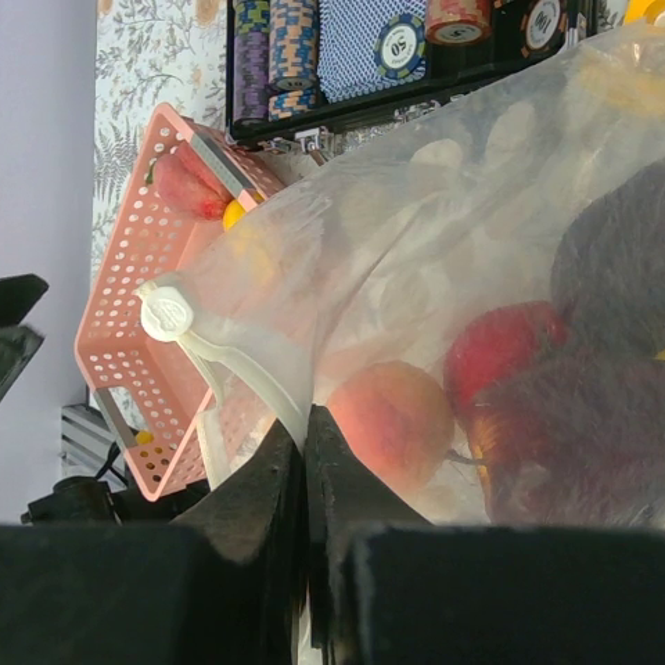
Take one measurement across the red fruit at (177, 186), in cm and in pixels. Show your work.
Physical span ≈ 7.1 cm
Opposite edges: (153, 166), (218, 220)
Span in pixels = √((218 - 153)² + (220 - 166)²) = 85 px
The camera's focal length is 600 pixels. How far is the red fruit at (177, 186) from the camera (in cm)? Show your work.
Distance from the camera = focal length · physical span / span in pixels = 600 · 7.1 / 85 = 50.1 cm
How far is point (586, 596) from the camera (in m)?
0.032
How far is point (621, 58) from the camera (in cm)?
25.8
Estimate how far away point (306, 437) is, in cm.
12.1
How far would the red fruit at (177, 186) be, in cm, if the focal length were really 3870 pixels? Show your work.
Distance from the camera = focal length · physical span / span in pixels = 3870 · 7.1 / 85 = 323.3 cm
